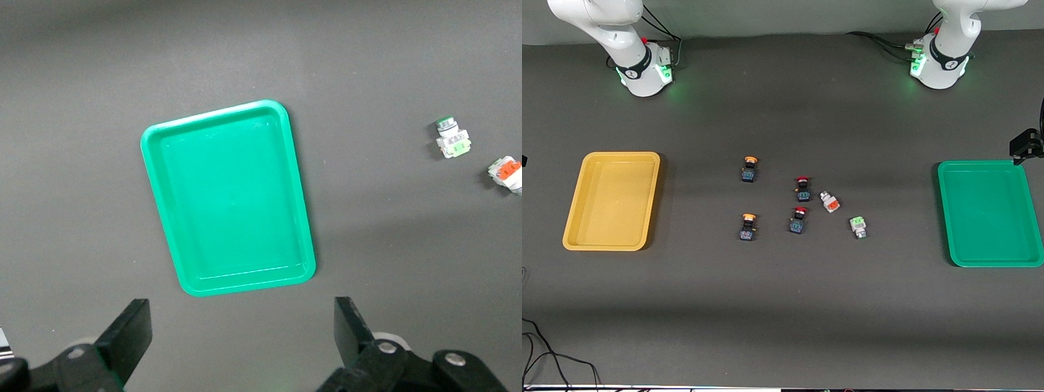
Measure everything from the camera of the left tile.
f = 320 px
The green tray near (229,201) has a width of 26.3 cm.
The green-faced button near (451,141) and the green tray near (229,201) are 38.9 cm apart.
In camera coordinates, the green tray near (229,201) has a depth of 58.8 cm.
From the lens, the green-faced button near (451,141) is about 50.7 cm away.
